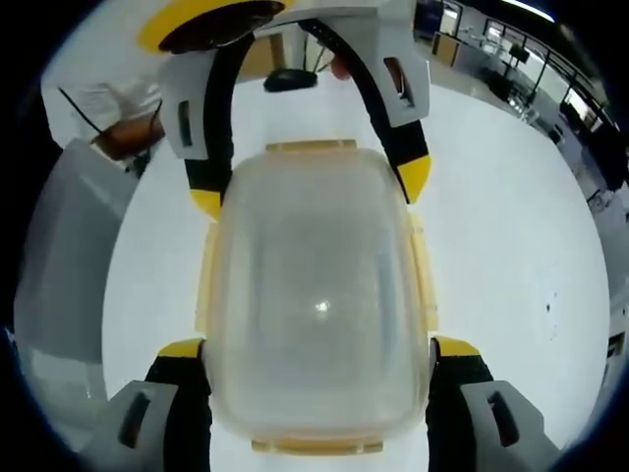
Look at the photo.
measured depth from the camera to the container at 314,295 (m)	0.17
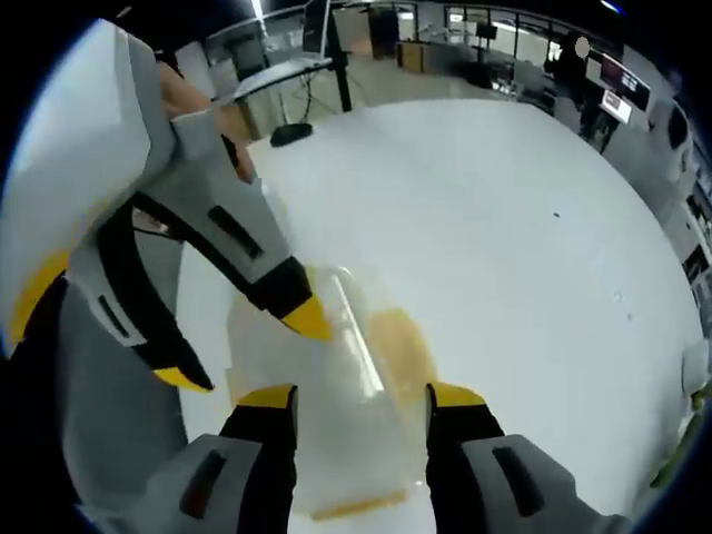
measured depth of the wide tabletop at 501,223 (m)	0.27
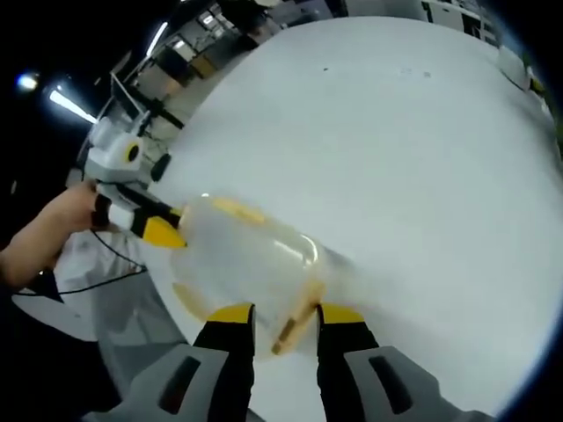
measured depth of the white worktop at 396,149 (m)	0.18
